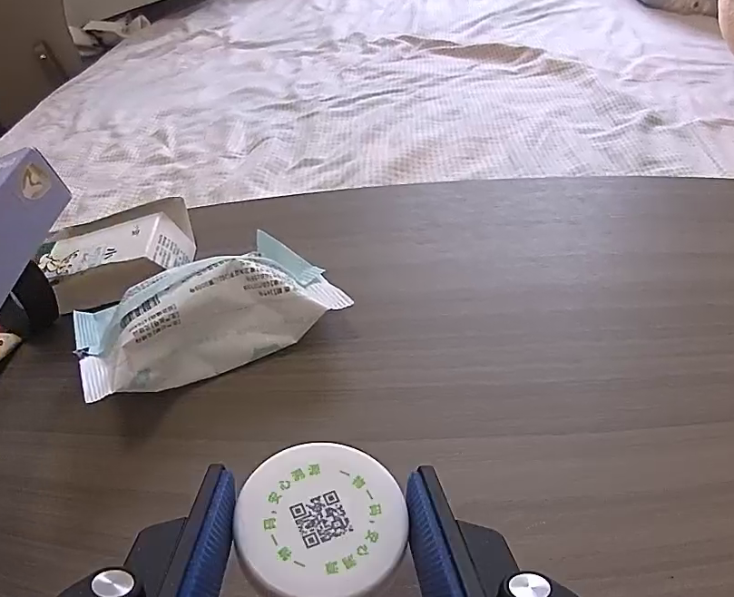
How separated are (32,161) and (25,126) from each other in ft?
2.929

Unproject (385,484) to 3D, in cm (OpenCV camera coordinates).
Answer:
(0.4, 4.0, 11.4)

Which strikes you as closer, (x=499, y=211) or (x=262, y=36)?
(x=499, y=211)

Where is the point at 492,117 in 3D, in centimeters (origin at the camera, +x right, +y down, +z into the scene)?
(13.5, -19.4, 56.6)

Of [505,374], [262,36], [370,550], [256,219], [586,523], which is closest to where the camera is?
[370,550]

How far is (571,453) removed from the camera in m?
0.170

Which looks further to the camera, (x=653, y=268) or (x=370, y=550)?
(x=653, y=268)

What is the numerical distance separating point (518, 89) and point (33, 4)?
1127 mm

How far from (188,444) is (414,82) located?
589 millimetres

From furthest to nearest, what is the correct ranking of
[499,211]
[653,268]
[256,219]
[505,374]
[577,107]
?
1. [577,107]
2. [256,219]
3. [499,211]
4. [653,268]
5. [505,374]

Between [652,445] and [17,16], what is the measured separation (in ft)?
4.787

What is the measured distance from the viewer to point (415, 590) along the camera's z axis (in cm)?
14.6

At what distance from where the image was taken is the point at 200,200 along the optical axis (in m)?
0.525

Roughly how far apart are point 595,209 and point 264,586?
0.236 metres

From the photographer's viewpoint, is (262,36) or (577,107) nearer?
(577,107)

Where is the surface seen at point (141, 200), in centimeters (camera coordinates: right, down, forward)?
(-23.6, -10.6, 55.1)

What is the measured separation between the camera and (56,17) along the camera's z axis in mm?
1062

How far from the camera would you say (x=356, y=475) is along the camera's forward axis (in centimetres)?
11.6

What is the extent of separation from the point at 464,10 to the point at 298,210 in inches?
31.83

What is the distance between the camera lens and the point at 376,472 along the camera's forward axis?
0.116 m

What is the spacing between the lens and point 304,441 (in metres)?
0.190

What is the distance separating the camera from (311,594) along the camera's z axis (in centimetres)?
9.7

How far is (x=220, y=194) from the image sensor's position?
0.521 m
